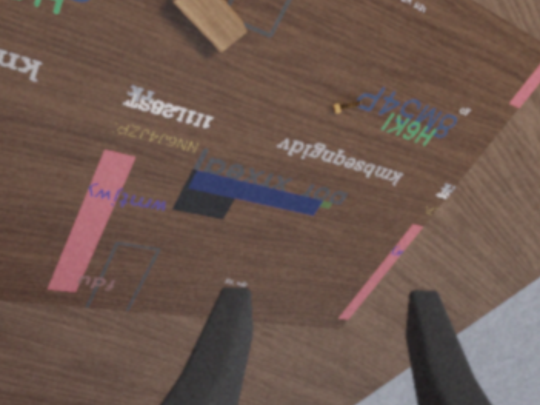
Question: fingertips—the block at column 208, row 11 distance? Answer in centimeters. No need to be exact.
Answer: 25 centimeters

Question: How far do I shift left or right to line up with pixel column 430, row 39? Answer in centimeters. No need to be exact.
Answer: right: 7 centimeters

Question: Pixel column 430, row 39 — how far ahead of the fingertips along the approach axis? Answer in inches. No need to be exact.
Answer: 12 inches

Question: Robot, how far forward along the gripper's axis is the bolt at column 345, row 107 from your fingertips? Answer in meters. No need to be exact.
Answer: 0.30 meters

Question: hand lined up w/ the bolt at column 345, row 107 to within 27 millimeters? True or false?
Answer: false

